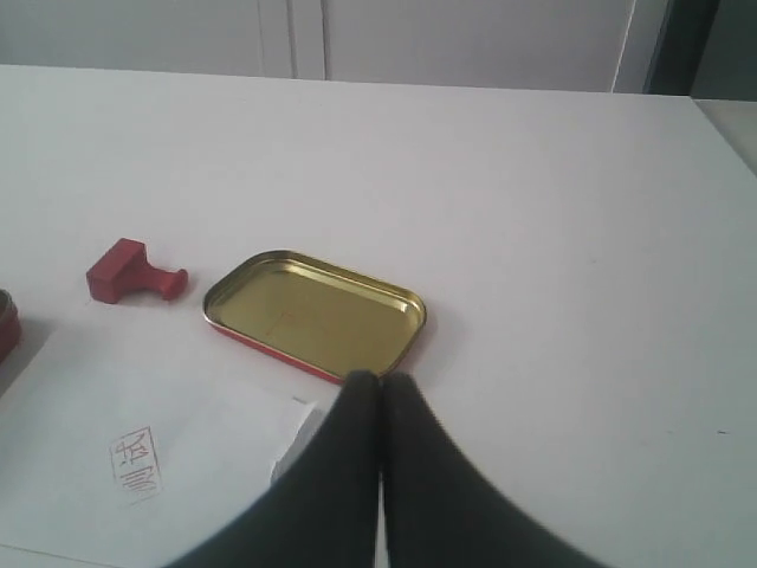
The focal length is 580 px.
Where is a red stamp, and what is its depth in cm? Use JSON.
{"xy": [133, 271], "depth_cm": 38.3}
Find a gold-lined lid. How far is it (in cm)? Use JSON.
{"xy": [314, 314], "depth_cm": 36.8}
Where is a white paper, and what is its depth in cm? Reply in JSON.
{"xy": [142, 468], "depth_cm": 28.3}
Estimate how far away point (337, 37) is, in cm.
89.3
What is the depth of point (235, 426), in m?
0.302
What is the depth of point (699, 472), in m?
0.286
